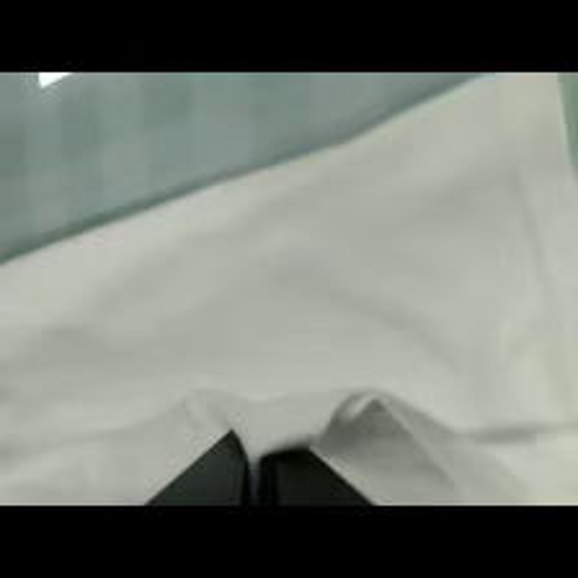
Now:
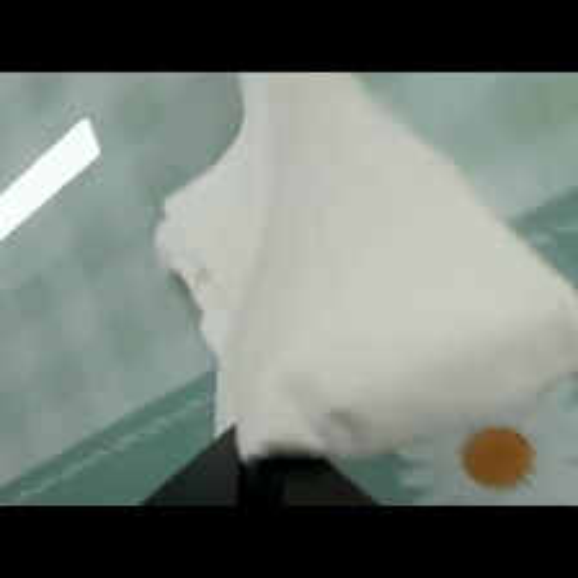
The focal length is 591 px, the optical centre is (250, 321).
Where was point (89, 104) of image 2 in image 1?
out of view
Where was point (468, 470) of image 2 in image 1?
out of view
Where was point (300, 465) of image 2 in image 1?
on the gripper
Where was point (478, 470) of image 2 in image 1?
out of view
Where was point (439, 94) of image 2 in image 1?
out of view
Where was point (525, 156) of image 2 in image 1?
out of view
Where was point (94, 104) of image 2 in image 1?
out of view
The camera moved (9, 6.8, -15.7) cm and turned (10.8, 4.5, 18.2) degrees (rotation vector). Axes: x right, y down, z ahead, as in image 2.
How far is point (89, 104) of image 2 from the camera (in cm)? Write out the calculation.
Same point in image 1: out of view, so can't triangulate
Depth ~ 49.3 cm
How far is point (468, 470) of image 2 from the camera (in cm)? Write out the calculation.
Same point in image 1: out of view, so can't triangulate
Depth ~ 35.4 cm
